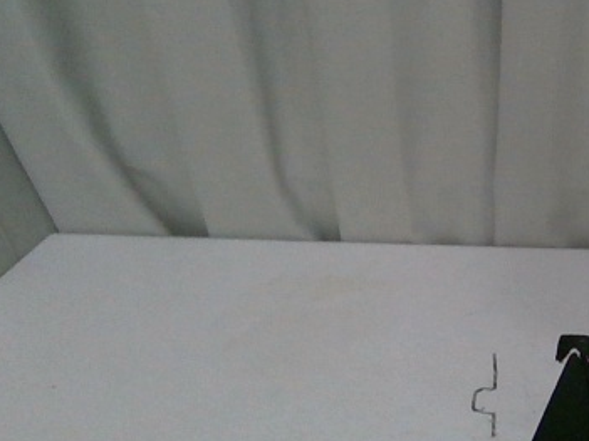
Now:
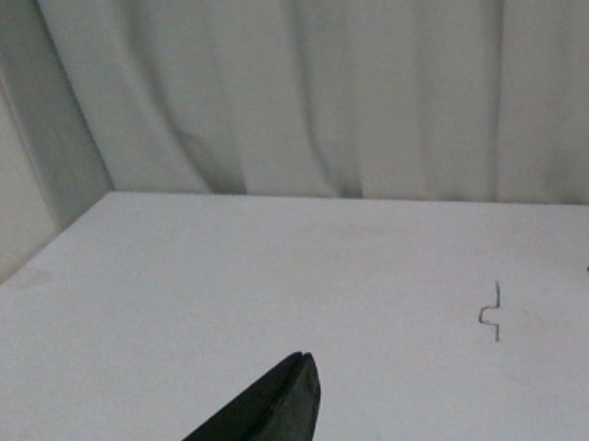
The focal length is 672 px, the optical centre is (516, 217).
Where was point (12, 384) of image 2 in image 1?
out of view
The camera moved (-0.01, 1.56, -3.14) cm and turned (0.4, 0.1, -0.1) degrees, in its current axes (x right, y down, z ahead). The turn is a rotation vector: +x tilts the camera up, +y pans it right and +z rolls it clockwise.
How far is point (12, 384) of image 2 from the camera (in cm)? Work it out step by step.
Match in image 1: out of view, so can't triangulate
Depth ≈ 43.9 cm
